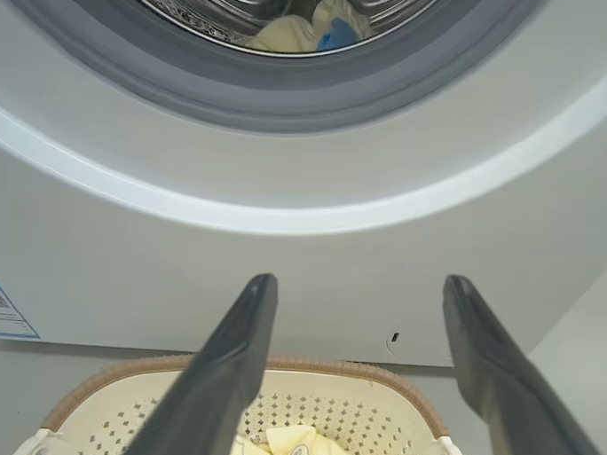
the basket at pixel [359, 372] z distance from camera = 350 millimeters
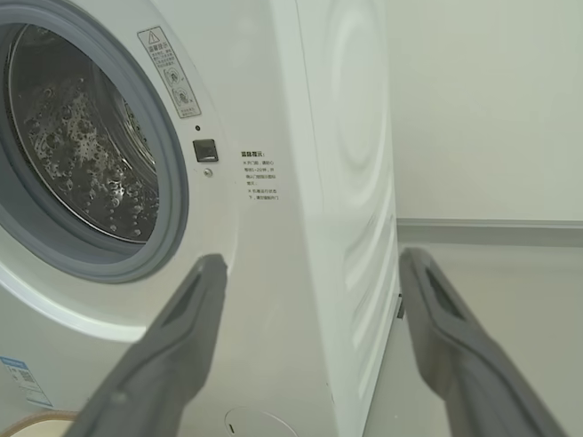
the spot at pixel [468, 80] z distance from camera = 873 millimeters
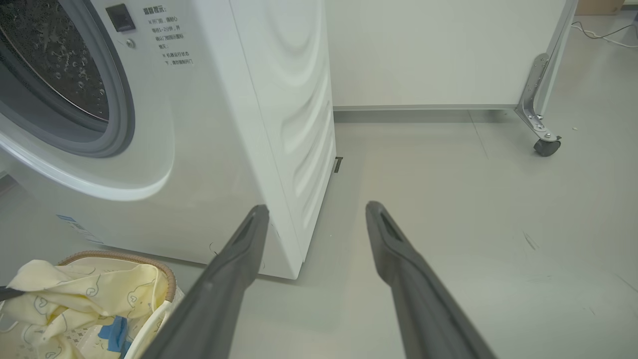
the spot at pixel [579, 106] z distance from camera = 861 millimeters
